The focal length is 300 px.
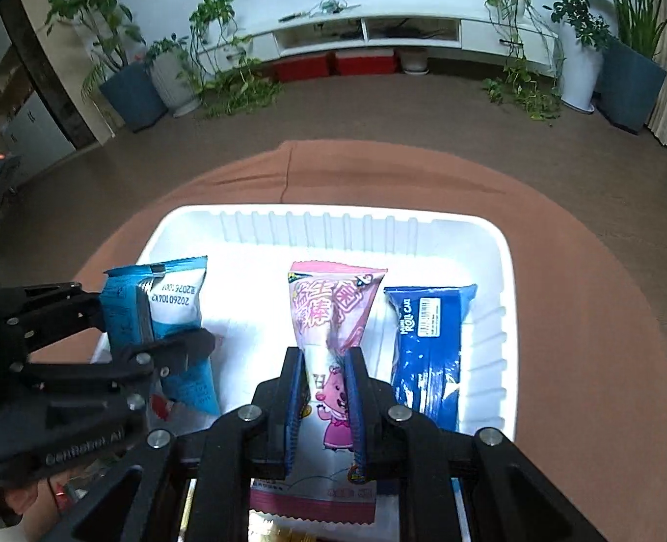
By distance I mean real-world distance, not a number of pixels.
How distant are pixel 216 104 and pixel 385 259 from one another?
5.905ft

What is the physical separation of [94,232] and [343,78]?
154.4cm

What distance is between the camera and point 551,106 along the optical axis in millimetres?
1016

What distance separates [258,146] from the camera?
1.164m

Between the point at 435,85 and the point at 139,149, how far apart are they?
176.4 centimetres

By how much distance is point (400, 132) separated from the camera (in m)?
1.045

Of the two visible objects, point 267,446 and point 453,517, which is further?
point 267,446

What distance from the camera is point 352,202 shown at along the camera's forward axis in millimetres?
234

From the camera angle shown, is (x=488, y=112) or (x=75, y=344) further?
(x=488, y=112)

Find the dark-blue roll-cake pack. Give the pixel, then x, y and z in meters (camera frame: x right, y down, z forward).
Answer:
(427, 352), at (0.045, 0.038, 0.134)

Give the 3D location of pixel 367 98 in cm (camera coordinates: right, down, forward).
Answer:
(16.3, -80.7, 124.0)

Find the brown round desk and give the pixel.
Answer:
(592, 283)

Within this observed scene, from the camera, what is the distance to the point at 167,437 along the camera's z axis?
60 mm

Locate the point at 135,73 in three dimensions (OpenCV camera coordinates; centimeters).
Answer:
(-125.5, -129.4, 131.8)

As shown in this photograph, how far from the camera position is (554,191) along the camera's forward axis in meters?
0.779

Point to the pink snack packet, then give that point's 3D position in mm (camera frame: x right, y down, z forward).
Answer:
(334,333), at (0, 25, 118)

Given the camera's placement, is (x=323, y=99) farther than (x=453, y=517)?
Yes

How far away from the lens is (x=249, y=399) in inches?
6.18

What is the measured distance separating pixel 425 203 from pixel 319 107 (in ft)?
4.148

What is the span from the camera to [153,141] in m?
1.519

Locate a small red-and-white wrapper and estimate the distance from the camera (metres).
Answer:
(162, 406), 0.145 metres
